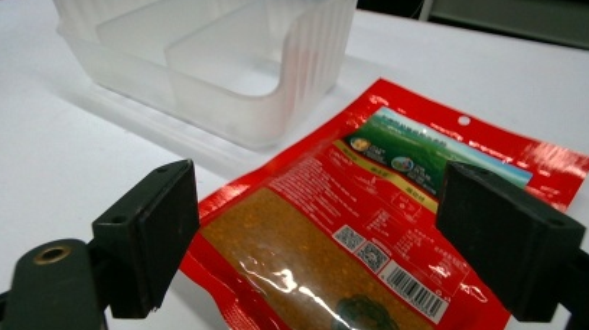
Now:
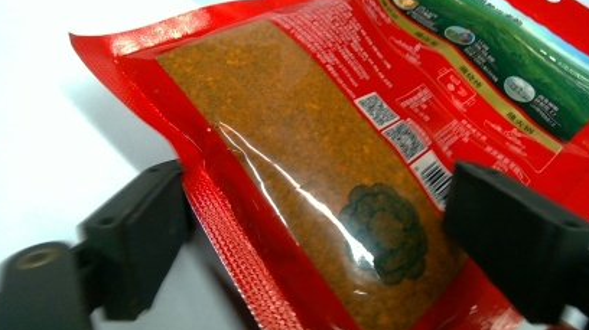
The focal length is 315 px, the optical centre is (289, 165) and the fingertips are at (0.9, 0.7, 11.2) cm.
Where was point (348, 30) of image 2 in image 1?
[321, 182]
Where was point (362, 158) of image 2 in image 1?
[342, 278]
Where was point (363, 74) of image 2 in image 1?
[336, 213]
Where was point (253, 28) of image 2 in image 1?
[258, 196]
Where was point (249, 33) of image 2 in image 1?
[255, 201]
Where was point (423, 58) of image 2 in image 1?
[378, 188]
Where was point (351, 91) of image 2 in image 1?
[329, 229]
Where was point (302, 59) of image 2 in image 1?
[293, 213]
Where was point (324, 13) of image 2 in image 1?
[303, 173]
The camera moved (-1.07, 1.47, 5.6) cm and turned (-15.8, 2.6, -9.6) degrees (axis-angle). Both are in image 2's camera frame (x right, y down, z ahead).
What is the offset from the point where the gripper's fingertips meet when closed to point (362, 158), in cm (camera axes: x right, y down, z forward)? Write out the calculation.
In image 1: (342, 278)
Lens distortion: small
With the camera's turn undone = (342, 278) rotated by (15.8, -2.6, 9.6) degrees = (313, 192)
Shift in x = 313 - 362 = -49 px
Pixels from centre = 313 - 289 = 24 px
Depth = (focal length * move right - pixels from centre * move ahead) / shift = (315 * (-1.07) - 24 * 5.6) / (-49) = (-337.05 - 134.4) / (-49) = -471.45 / (-49) = 9.6 cm
Right of the camera = (x - centre x) * depth / focal length = (362 - 289) * 9.6 / 315 = 2.2 cm
Down from the camera = (y - centre y) * depth / focal length = (158 - 165) * 9.6 / 315 = -0.2 cm
Offset = (right, down, depth) - fingertips = (2.2, -0.2, 9.6) - (0.9, 0.7, 11.2) = (1.3, -0.9, -1.6) cm
Between the fingers? maybe
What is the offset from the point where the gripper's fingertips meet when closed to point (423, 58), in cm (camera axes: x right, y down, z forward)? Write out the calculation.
In image 1: (378, 188)
Lens distortion: small
With the camera's turn undone = (378, 188) rotated by (15.8, -2.6, 9.6) degrees = (366, 114)
Shift in x = 366 - 423 = -57 px
Pixels from centre = 366 - 289 = 77 px
Depth = (focal length * move right - pixels from centre * move ahead) / shift = (315 * (-1.07) - 77 * 5.6) / (-57) = (-337.05 - 431.2) / (-57) = -768.25 / (-57) = 13.5 cm
Right of the camera = (x - centre x) * depth / focal length = (423 - 289) * 13.5 / 315 = 5.7 cm
Down from the camera = (y - centre y) * depth / focal length = (58 - 165) * 13.5 / 315 = -4.6 cm
Offset = (right, down, depth) - fingertips = (5.7, -4.6, 13.5) - (0.9, 0.7, 11.2) = (4.8, -5.3, 2.3) cm
Between the fingers? no
